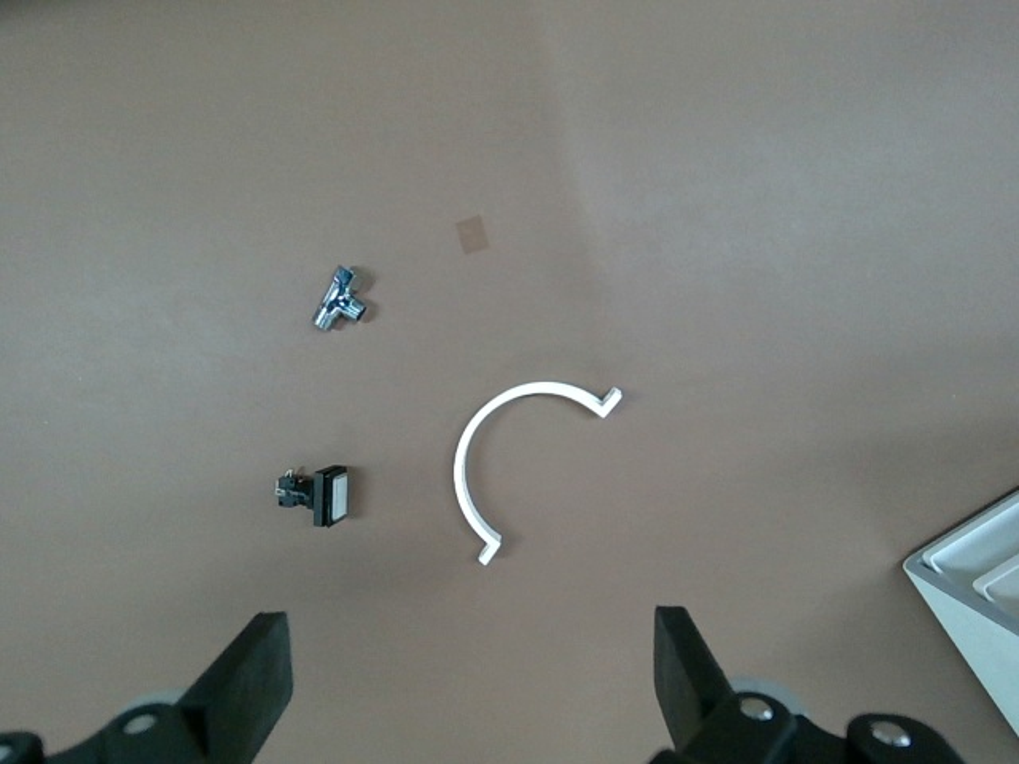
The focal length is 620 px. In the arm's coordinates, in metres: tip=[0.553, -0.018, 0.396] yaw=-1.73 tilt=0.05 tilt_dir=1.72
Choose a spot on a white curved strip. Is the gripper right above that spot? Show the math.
White curved strip: pixel (535, 389)
Spot straight below the gripper: (522, 412)
Gap right in the image ≈ 0.013 m
Gap up in the image ≈ 0.022 m
Image right, in the arm's axes = (cos(yaw), sin(yaw)) = (cos(-1.73), sin(-1.73)) = (-0.159, -0.987)
Image up, in the arm's axes = (-sin(yaw), cos(yaw)) = (0.987, -0.159)
Move = gap right × image right + gap up × image up = 0.013 × (-0.159, -0.987) + 0.022 × (0.987, -0.159) = (0.020, -0.016) m
Target = tip + move = (0.553, -0.018) + (0.020, -0.016) = (0.573, -0.034) m
Distance to move = √(0.020² + (-0.016)²) = 0.026 m
Lined up (within 0.02 m)? 0.026 ≥ 0.02, so no
